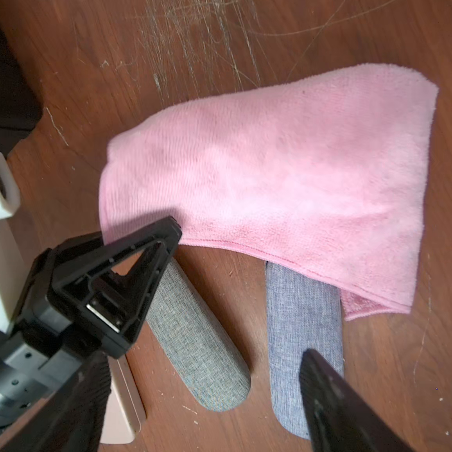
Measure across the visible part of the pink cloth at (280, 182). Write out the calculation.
Physical size ≈ 21.5 cm
Edge pixels: (106, 165), (423, 197)
Apparent size = √((423 - 106)² + (197 - 165)²) = 319 px
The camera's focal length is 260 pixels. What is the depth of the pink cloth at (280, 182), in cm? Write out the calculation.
Depth = focal length · physical size / apparent size = 260 · 21.5 / 319 = 17.5 cm
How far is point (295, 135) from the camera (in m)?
0.171
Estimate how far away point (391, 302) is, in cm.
18.2
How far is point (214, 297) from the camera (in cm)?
27.3
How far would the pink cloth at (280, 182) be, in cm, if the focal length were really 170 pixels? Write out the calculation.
Depth = focal length · physical size / apparent size = 170 · 21.5 / 319 = 11.5 cm
